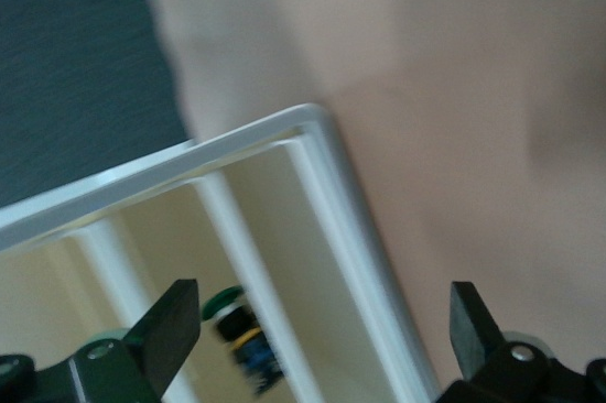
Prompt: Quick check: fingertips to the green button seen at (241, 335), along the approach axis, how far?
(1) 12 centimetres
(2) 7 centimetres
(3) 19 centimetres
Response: 1

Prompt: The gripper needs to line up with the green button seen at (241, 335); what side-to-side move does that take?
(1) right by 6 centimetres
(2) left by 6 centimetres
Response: 2

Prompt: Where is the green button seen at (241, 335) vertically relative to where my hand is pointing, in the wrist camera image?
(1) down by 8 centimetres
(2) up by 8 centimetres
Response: 1

